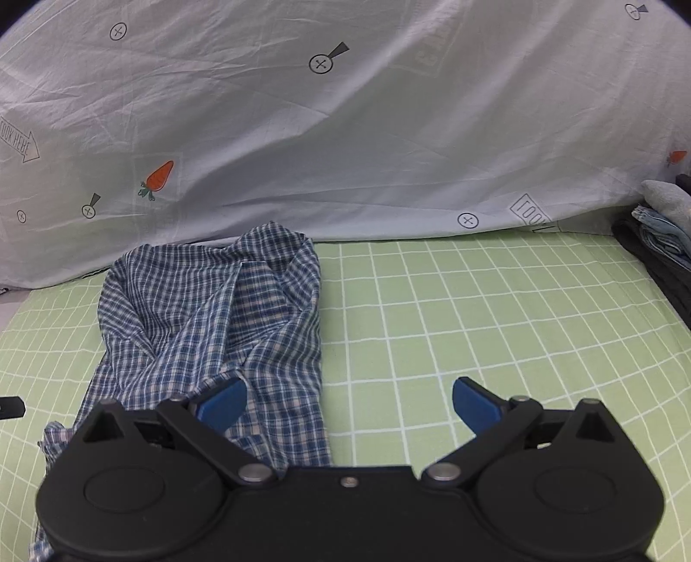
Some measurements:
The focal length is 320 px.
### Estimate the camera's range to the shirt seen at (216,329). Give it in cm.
about 21.7 centimeters

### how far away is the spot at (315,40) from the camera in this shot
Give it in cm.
about 28.1 centimeters

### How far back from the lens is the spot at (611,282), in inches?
about 12.8 inches

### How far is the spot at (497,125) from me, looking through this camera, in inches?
about 13.4 inches

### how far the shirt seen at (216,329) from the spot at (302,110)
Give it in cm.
about 28.2 centimeters

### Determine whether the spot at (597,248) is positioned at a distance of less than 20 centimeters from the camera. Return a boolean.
false

